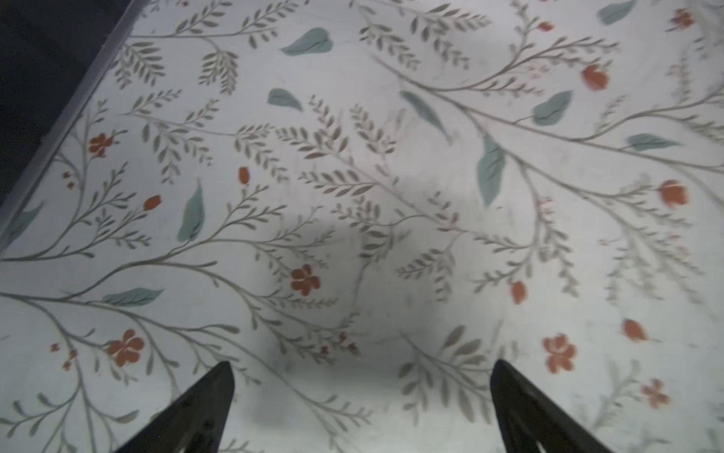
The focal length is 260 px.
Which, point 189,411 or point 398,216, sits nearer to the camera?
point 189,411

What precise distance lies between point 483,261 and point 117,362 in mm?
186

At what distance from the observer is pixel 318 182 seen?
0.468ft

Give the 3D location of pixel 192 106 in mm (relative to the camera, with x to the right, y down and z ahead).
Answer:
(-99, -66, 152)

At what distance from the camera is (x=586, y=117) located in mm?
151

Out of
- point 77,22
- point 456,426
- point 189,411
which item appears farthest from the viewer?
point 77,22

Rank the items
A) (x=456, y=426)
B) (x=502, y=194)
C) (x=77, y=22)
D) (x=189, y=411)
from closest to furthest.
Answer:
1. (x=189, y=411)
2. (x=456, y=426)
3. (x=502, y=194)
4. (x=77, y=22)

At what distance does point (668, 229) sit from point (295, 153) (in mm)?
203

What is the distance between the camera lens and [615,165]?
14.4 centimetres

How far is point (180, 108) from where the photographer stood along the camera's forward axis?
15.2 centimetres

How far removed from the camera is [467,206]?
14.0cm

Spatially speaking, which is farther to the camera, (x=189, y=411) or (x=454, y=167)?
(x=454, y=167)

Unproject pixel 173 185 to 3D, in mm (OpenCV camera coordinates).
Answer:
(-104, -21, 143)

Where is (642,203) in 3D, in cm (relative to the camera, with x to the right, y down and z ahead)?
(15.1, -1.2, 14.0)

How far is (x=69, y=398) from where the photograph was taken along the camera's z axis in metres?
0.121

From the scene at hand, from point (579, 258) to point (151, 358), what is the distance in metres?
0.218

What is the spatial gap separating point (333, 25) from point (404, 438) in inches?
8.53

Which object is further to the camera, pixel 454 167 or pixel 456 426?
pixel 454 167

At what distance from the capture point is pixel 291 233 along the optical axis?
137 mm

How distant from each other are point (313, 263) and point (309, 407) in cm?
6.2

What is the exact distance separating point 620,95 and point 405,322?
0.580ft

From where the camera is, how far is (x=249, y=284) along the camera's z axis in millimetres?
132

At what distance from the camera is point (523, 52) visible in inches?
6.29
